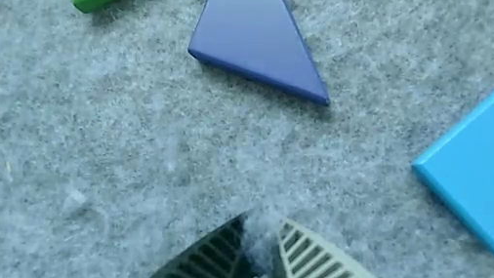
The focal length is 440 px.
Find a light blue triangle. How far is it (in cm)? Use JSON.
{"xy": [473, 169], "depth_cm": 11.7}
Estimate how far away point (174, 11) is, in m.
0.146
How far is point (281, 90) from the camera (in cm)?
13.7
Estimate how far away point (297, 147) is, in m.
0.134
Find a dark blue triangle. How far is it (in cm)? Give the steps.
Location: (255, 23)
Edges: (191, 54), (289, 9)
Apparent size = √((289 − 191)² + (54 − 9)²) = 108 px
Actual size ≈ 3.2 cm
Distance from the camera = focal length × actual size ÷ apparent size = 440 × 3.2 ÷ 108 = 13.0 cm
